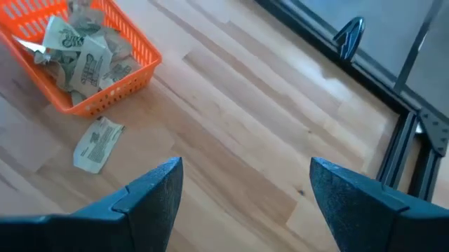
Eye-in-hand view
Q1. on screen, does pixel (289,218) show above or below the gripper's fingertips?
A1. Below.

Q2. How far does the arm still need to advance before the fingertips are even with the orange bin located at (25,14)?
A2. 7.4 in.

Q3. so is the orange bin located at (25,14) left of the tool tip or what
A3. Yes.

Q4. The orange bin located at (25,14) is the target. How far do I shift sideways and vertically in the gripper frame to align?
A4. 9.5 in left, then 3.4 in up.

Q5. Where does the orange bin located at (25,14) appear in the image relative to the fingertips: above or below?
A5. Above.

